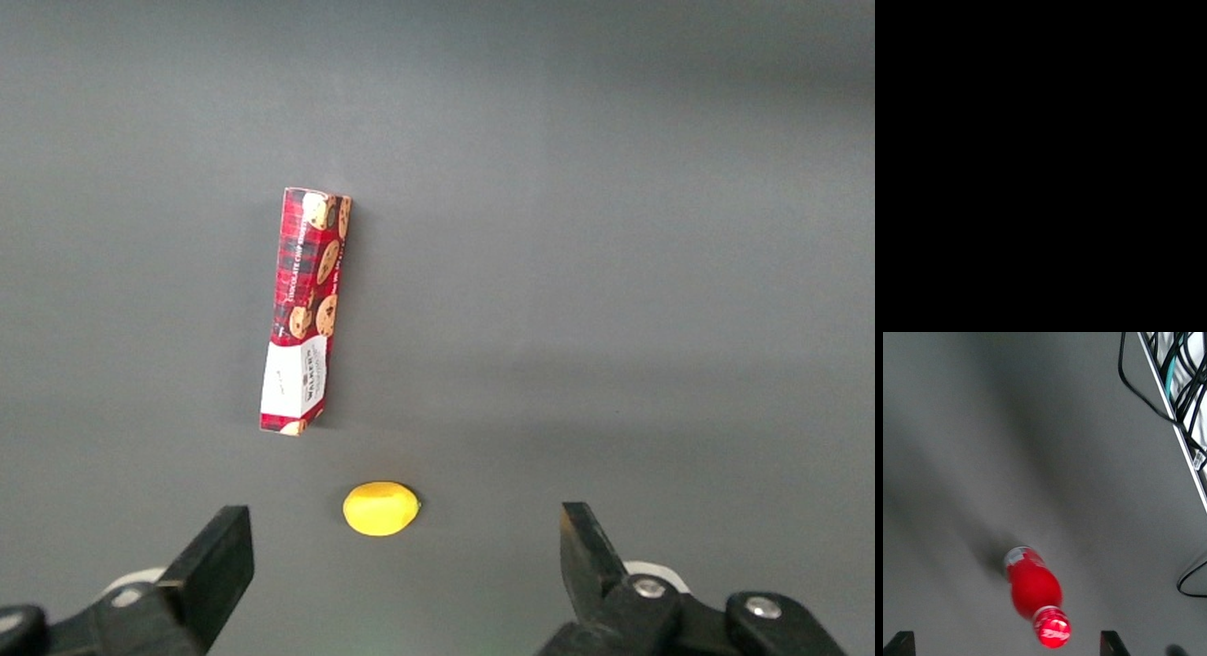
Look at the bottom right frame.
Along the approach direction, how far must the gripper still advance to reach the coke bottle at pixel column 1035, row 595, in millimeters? 126mm
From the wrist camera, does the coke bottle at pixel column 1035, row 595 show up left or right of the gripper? right
